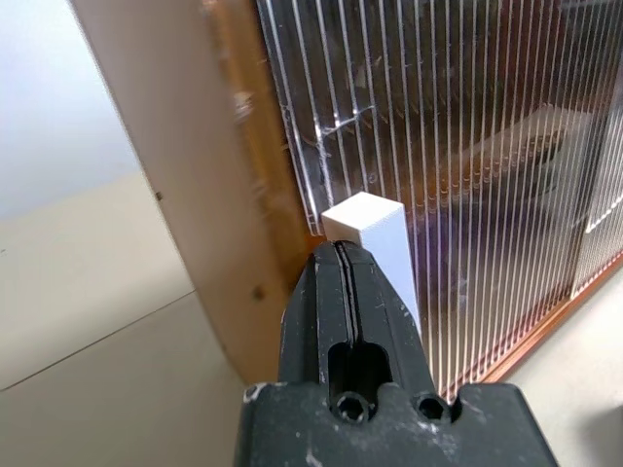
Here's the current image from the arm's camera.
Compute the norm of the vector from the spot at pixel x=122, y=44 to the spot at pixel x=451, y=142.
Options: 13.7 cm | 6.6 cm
13.7 cm
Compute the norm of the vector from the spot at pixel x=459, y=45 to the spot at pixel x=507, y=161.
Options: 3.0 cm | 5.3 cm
5.3 cm
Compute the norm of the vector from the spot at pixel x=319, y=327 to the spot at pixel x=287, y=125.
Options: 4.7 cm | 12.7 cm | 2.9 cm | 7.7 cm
4.7 cm
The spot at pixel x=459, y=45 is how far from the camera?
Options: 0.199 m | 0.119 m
0.119 m
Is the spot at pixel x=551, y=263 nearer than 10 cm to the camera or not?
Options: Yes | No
No
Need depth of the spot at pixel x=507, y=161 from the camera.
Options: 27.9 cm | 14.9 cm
14.9 cm
